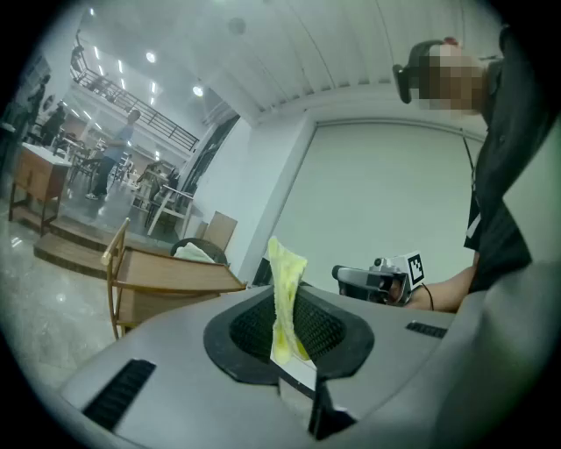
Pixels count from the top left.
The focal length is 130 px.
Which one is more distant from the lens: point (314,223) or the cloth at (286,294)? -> Point (314,223)
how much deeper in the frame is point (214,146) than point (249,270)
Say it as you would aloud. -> Two hundred eighty-six centimetres
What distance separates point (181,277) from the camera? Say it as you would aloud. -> Fifty-three centimetres
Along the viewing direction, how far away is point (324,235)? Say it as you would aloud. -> One hundred six centimetres
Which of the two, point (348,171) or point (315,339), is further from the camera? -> Point (348,171)
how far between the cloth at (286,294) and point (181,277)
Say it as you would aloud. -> Seventy centimetres
